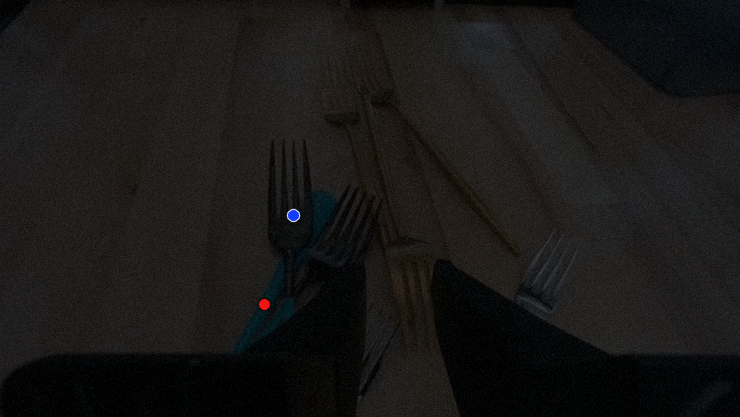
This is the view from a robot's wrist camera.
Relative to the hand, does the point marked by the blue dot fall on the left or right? left
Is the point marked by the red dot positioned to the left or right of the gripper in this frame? left
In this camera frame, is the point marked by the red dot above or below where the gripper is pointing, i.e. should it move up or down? down
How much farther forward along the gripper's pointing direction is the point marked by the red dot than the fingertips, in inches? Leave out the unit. 2.4
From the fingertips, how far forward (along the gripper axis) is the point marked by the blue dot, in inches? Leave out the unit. 4.4
